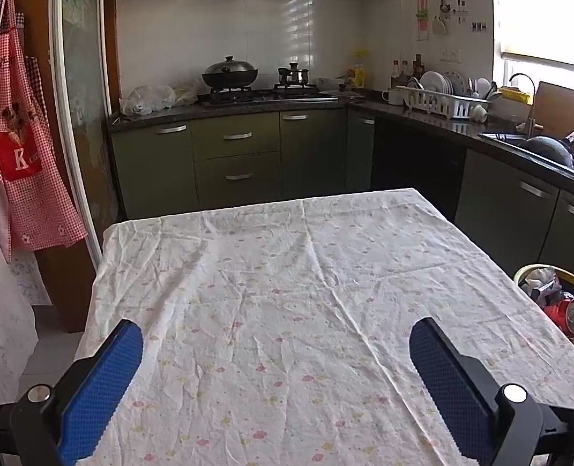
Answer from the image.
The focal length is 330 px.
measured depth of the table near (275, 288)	432 millimetres
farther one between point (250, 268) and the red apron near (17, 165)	the red apron near (17, 165)
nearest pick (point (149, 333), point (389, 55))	point (149, 333)
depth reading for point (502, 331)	338 millimetres
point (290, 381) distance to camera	303 millimetres
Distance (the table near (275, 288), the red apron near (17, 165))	947 millimetres
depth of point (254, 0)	1775 millimetres
